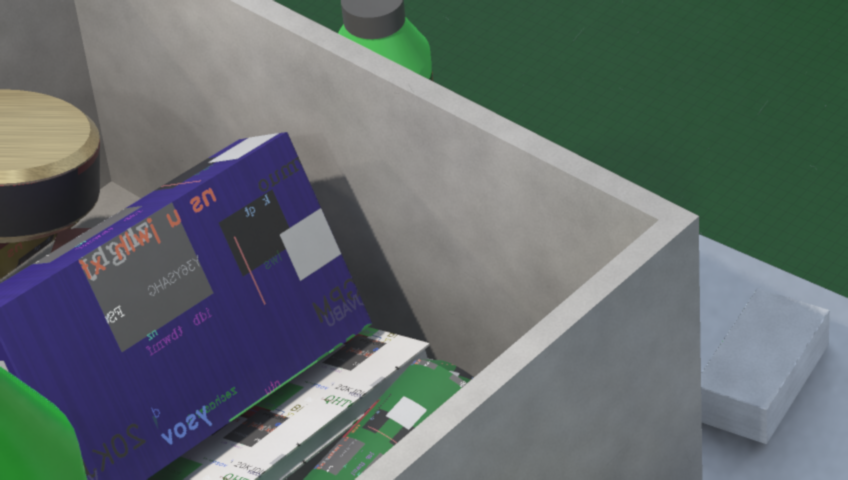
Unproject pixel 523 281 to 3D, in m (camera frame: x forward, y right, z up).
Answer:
(1.161, 0.043, -0.018)

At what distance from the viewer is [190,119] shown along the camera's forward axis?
50.48 inches

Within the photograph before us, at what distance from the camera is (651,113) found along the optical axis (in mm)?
2545

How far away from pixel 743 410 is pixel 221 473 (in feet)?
0.78

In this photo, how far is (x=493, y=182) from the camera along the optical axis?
1.14 metres

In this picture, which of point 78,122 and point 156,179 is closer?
point 78,122

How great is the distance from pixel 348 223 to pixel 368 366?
0.271ft

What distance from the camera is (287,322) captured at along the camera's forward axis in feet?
3.83

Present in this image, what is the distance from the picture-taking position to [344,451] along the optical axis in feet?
3.64

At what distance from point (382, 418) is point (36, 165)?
0.602ft

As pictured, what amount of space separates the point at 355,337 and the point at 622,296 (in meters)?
0.19

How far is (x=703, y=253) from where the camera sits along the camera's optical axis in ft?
4.27

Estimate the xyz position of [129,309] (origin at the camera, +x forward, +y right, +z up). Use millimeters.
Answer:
(1116, -121, -29)

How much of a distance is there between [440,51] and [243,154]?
1.49 m

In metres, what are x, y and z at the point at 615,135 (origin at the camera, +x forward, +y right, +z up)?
(2.525, 0.179, 0.098)

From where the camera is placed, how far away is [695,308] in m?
1.10

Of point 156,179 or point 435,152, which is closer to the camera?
point 435,152

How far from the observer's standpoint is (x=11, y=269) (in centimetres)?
122.7

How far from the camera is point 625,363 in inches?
42.28

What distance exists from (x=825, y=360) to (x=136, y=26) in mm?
356
